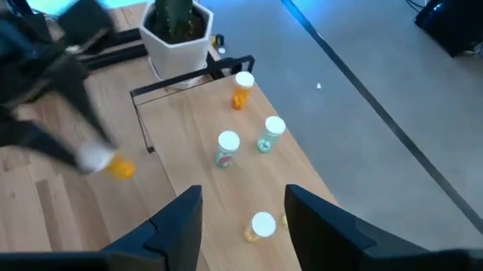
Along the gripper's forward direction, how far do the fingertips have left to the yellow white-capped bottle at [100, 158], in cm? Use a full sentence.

Along where the gripper points, the separation between its tips and the yellow white-capped bottle at [100, 158] is 13.0 cm.

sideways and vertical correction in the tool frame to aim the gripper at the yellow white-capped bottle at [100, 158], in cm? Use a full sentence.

To center the yellow white-capped bottle at [100, 158] on the tool axis, the gripper moves 12.3 cm to the left and 3.8 cm down.

